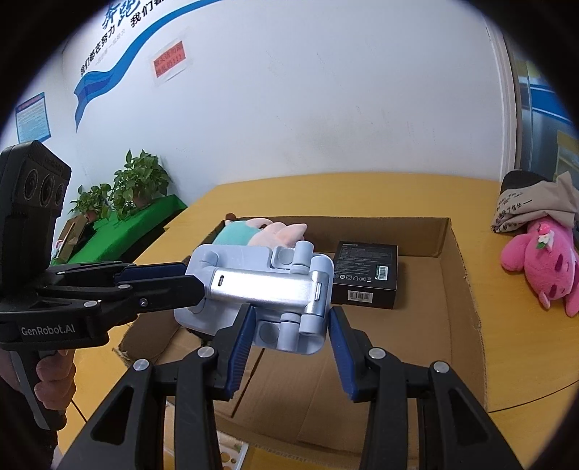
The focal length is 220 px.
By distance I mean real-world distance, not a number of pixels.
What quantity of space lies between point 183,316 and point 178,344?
23.7cm

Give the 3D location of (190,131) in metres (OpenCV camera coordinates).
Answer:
(-0.502, -0.594, 0.913)

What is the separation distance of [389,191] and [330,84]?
1.460 ft

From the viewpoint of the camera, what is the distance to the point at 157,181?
1.05 metres

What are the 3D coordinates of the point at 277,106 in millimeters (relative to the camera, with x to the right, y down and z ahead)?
(-56, -564, 742)

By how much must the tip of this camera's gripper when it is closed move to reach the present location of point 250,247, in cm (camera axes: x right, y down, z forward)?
(-2.8, -3.9, 2.1)

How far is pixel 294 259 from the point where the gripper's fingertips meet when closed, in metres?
0.03

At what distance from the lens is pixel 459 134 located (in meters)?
0.56

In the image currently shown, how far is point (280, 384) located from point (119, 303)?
0.23 m

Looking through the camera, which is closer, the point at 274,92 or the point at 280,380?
the point at 280,380

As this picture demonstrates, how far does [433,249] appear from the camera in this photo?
0.35 metres

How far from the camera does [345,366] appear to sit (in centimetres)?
7.6

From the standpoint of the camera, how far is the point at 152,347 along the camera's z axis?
0.951 ft

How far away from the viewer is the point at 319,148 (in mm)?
806

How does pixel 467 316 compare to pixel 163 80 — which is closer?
pixel 467 316

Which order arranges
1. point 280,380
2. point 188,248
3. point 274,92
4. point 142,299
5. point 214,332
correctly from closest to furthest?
point 142,299, point 214,332, point 280,380, point 188,248, point 274,92

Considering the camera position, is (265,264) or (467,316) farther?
(467,316)

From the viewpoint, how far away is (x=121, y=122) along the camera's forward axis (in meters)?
0.96

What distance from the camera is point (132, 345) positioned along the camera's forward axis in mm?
256

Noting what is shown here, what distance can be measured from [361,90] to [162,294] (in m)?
0.84

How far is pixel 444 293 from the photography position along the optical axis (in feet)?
0.95

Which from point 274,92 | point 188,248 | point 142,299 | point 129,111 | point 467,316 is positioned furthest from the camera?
point 129,111

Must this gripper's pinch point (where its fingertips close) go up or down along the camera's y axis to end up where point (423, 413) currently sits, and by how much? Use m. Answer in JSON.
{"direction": "down", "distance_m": 0.021}

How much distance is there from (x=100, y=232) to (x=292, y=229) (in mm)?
1524

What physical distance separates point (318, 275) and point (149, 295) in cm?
9.4

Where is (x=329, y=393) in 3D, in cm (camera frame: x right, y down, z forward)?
(4.5, 17.1, 22.3)

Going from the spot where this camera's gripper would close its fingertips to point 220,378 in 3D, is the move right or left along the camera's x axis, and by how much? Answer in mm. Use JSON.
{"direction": "left", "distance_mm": 26}
